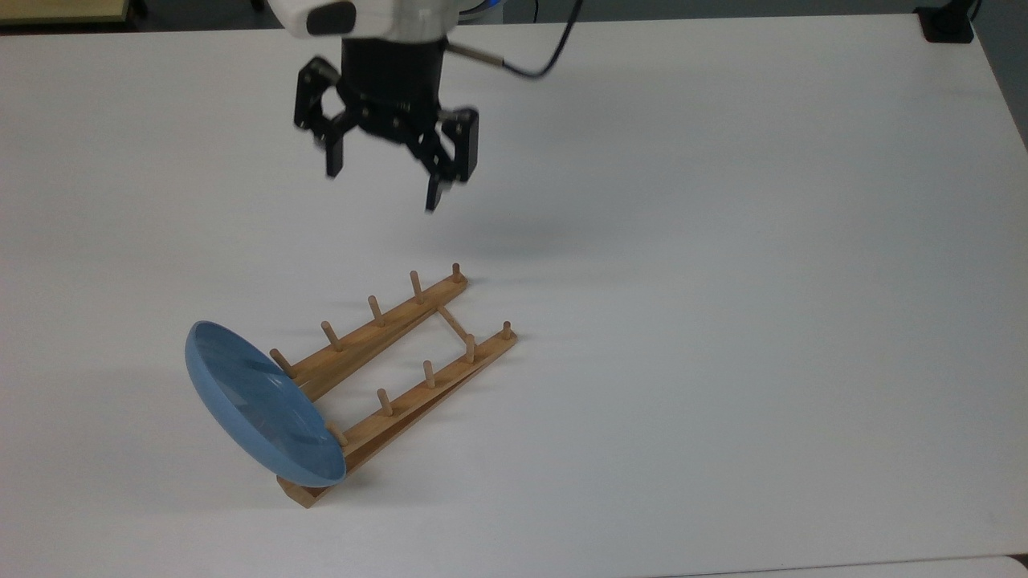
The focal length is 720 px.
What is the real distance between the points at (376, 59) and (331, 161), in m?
0.140
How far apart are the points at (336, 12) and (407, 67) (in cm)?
6.7
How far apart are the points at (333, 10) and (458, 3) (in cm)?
8.8
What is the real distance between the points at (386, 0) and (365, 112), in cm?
11.5
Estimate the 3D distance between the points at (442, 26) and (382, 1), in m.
0.049
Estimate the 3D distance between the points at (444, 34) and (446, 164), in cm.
10.9
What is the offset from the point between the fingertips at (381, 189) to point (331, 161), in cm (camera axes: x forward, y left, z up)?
-1.8, 4.0, 2.1
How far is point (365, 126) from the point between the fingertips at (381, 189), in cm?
7.1
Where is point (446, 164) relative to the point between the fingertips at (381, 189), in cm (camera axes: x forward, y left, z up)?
-4.0, -6.1, 1.4
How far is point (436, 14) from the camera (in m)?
0.475
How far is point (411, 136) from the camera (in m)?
0.560
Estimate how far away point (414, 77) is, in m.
0.511
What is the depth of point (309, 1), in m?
0.439
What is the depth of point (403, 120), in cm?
55.4
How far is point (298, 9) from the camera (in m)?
0.438
